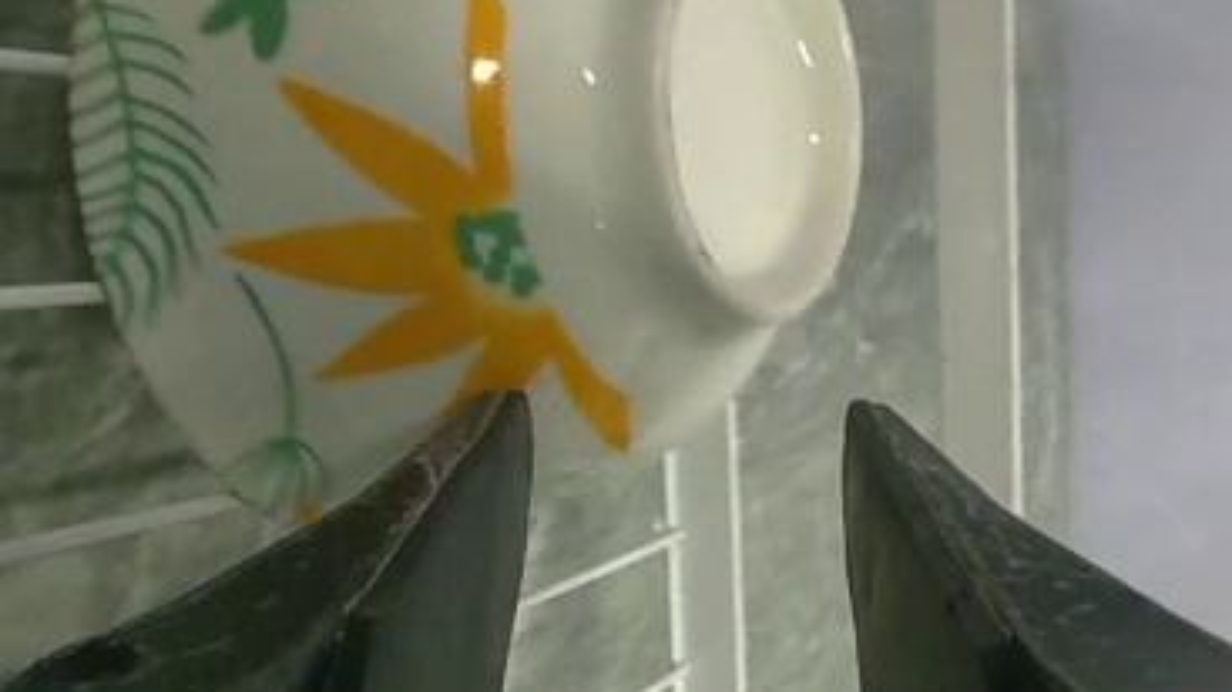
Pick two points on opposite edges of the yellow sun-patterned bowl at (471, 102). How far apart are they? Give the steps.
Actual span ≈ 9.9 cm
Edge pixels: (74, 147), (841, 14)
Span in pixels = √((841 − 74)² + (147 − 14)²) = 778 px
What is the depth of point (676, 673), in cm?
32.5
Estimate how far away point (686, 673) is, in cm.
32.5
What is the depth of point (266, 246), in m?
0.14
